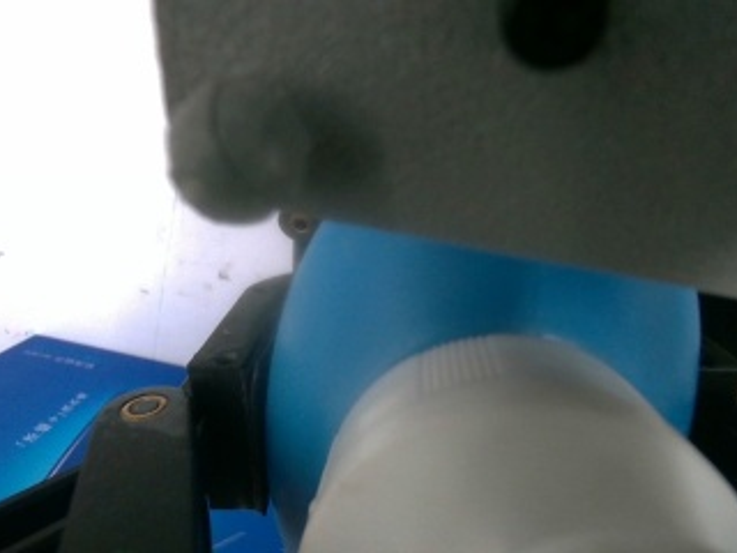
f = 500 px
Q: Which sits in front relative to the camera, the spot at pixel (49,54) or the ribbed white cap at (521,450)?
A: The ribbed white cap at (521,450)
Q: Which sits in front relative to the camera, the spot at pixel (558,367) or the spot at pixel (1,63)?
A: The spot at pixel (558,367)
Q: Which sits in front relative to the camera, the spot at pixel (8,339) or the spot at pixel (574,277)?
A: The spot at pixel (574,277)
